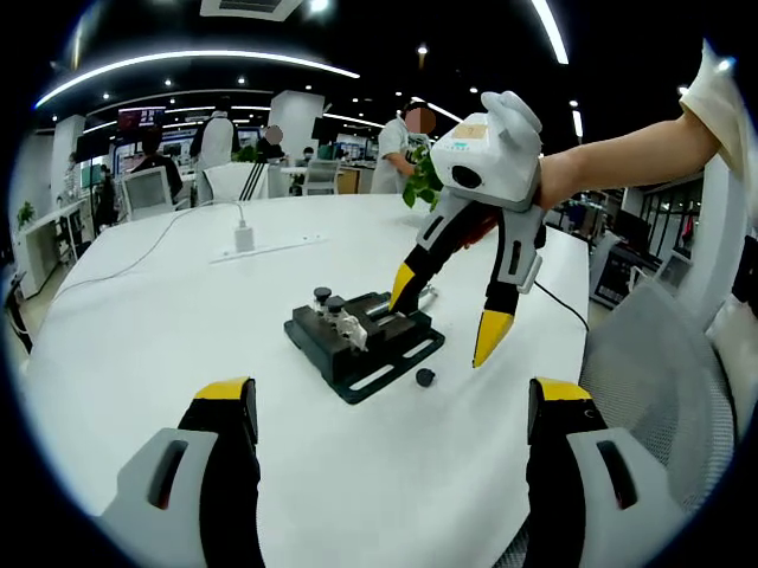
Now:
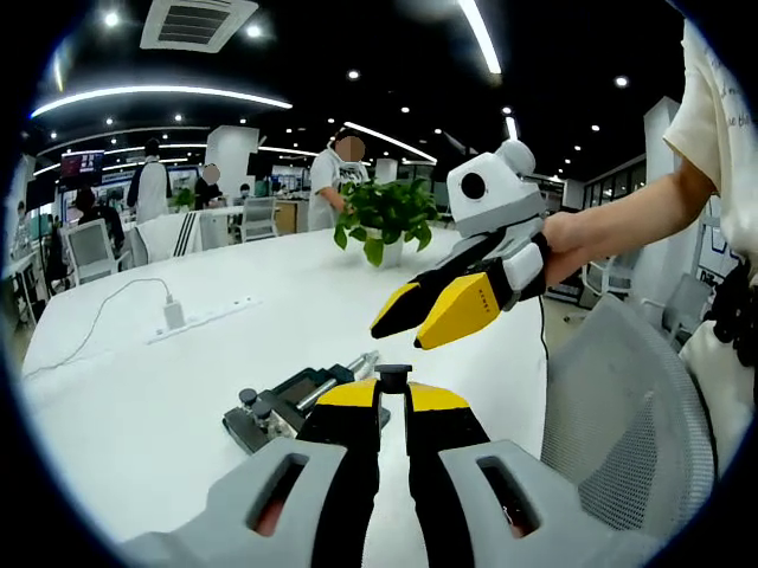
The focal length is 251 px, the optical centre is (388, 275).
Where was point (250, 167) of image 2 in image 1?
[315, 131]
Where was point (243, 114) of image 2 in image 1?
[308, 80]
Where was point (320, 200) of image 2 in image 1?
[387, 164]
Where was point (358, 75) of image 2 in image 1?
[427, 51]
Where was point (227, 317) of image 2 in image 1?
[296, 249]
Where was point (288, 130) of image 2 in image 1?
[354, 100]
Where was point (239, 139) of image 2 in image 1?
[304, 104]
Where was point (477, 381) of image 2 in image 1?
[524, 331]
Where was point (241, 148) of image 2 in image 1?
[305, 113]
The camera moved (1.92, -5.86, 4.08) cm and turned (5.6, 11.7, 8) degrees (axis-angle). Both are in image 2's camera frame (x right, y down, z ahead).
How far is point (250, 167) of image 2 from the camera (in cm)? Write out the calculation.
Same point in image 1: (315, 131)
Lens distortion: too large to triangulate
Depth by eye ≈ 334.4 cm
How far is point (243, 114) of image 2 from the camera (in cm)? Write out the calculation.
Same point in image 1: (308, 80)
Lens distortion: too large to triangulate
Depth by eye ≈ 380.5 cm
